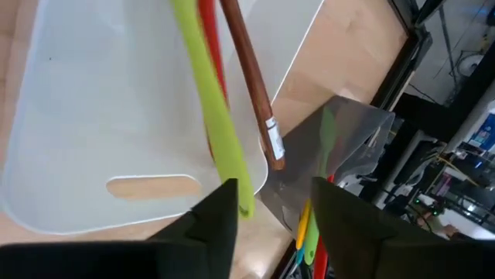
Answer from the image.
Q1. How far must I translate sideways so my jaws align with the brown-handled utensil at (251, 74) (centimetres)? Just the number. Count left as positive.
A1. 0.9

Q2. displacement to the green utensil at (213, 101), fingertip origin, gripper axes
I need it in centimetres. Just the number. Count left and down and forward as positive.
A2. (3.0, -3.0, 3.7)

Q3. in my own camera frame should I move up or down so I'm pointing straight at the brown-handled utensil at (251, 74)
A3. up

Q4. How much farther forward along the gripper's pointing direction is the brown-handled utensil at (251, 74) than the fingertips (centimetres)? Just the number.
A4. 6.0

